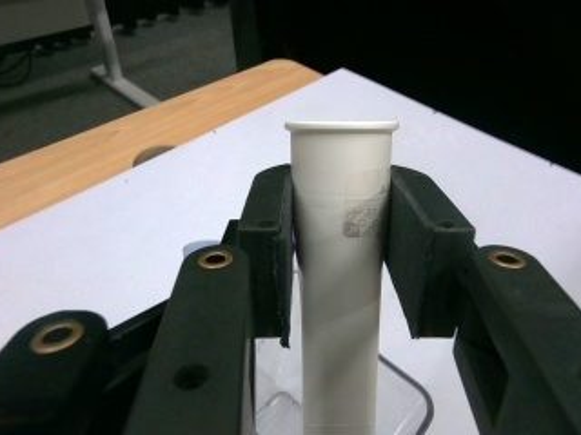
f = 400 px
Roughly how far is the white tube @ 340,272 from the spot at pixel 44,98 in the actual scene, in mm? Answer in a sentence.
The vector from the white tube @ 340,272 to the spot at pixel 44,98 has a length of 1964 millimeters.
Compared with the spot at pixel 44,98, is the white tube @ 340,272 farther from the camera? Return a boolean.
False
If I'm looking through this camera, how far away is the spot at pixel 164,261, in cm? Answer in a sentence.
The estimated depth of the spot at pixel 164,261 from the camera is 25.9 centimeters.
